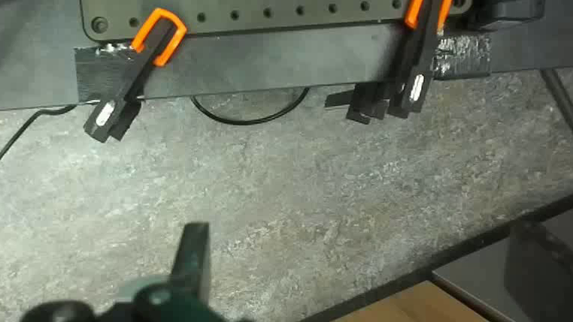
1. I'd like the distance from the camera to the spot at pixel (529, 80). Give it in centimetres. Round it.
That's 131 cm.
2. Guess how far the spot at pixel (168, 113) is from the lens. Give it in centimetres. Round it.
Roughly 119 cm.
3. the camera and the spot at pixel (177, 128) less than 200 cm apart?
yes
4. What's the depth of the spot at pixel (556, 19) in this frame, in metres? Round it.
Somewhere near 0.48 m.
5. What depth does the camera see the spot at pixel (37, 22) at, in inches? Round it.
Maybe 17 in.
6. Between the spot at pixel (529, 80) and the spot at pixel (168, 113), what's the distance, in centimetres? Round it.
82 cm or so.
